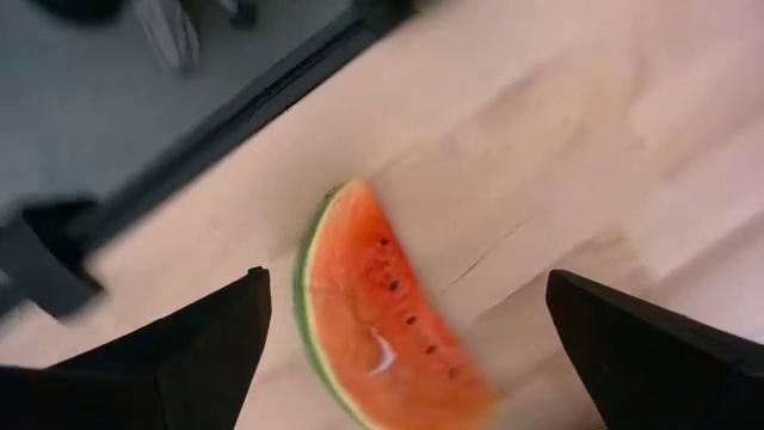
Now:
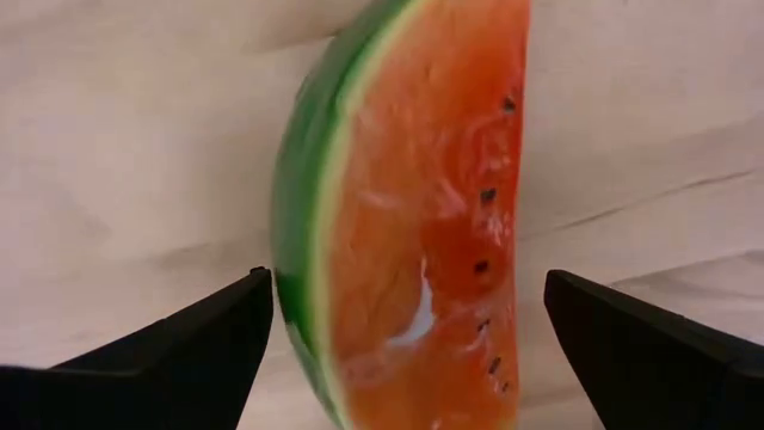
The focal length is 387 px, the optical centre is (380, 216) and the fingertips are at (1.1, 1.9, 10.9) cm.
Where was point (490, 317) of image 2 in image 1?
[431, 344]
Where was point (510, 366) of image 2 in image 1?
[465, 369]
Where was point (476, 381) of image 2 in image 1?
[441, 383]
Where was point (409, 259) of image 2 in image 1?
[364, 330]
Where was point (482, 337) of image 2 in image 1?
[432, 357]
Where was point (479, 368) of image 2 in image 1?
[439, 375]
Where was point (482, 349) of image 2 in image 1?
[436, 364]
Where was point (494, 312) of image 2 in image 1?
[432, 340]
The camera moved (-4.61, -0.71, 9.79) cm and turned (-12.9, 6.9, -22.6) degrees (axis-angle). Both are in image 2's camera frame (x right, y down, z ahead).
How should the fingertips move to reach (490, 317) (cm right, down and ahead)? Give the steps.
Same point in image 1: (431, 344)
Lens distortion: small
Corrected for the turn = (431, 344) rotated by (12.9, -6.9, 22.6) degrees = (350, 255)
Disparity in x = 350 - 490 = -140 px
Pixels from centre = 350 - 380 = -30 px
Depth = (focal length * move right - pixels from centre * move ahead) / disparity = (387 * (-4.61) - (-30) * 9.79) / (-140) = (-1784.07 - (-293.7)) / (-140) = -1490.37 / (-140) = 10.6 cm
Right of the camera = (x - centre x) * depth / focal length = (490 - 380) * 10.6 / 387 = 3.0 cm
Down from the camera = (y - centre y) * depth / focal length = (317 - 216) * 10.6 / 387 = 2.8 cm
From the fingertips = (right, down, depth) - fingertips = (3.0, 2.8, 10.6) - (1.1, 1.9, 10.9) = (1.9, 0.9, -0.3) cm
Between the fingers? yes
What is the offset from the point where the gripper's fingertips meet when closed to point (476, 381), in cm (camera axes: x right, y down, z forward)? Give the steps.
Same point in image 1: (441, 383)
Lens distortion: small
Corrected for the turn = (441, 383) rotated by (12.9, -6.9, 22.6) degrees = (345, 290)
Disparity in x = 345 - 476 = -131 px
Pixels from centre = 345 - 380 = -35 px
Depth = (focal length * move right - pixels from centre * move ahead) / disparity = (387 * (-4.61) - (-35) * 9.79) / (-131) = (-1784.07 - (-342.65)) / (-131) = -1441.42 / (-131) = 11.0 cm
Right of the camera = (x - centre x) * depth / focal length = (476 - 380) * 11.0 / 387 = 2.7 cm
Down from the camera = (y - centre y) * depth / focal length = (381 - 216) * 11.0 / 387 = 4.7 cm
From the fingertips = (right, down, depth) - fingertips = (2.7, 4.7, 11.0) - (1.1, 1.9, 10.9) = (1.6, 2.8, 0.1) cm
Between the fingers? no
